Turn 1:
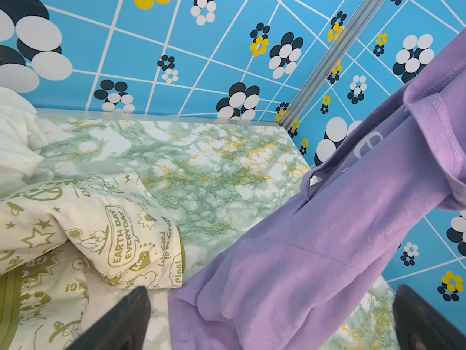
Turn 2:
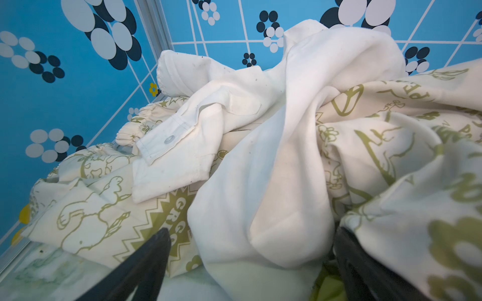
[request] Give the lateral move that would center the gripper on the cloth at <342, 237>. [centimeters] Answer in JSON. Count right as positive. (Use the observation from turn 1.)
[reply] {"right_cm": 6.9}
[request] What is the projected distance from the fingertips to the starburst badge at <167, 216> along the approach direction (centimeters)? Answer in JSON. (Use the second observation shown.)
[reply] {"estimate_cm": 4.2}
